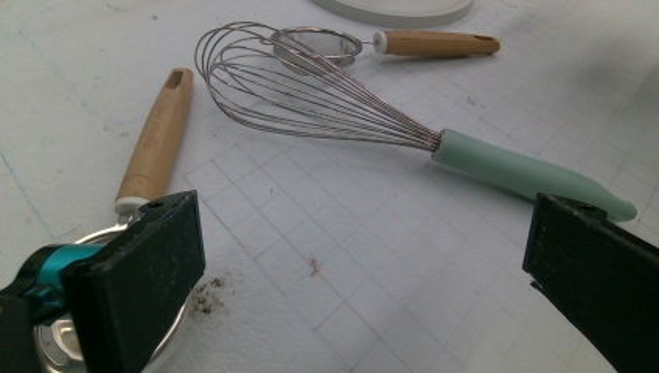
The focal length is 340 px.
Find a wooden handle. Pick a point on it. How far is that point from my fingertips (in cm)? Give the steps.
Where the fingertips would meet: at (358, 208), depth ≈ 11.4 cm
Wooden handle: at (398, 42), depth ≈ 26.9 cm
Ahead = object depth - fingertip depth = 26.9 - 11.4 = 15.5 cm
Right of the fingertips ≈ 4.5 cm
Down from the fingertips ≈ -12.2 cm
Straight-line distance = √(ahead² + right² + down²) = √(15.5² + 4.5² + (-12.2)²) = 20.2 cm
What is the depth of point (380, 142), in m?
0.23
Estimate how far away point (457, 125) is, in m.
0.25
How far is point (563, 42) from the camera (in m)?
0.34
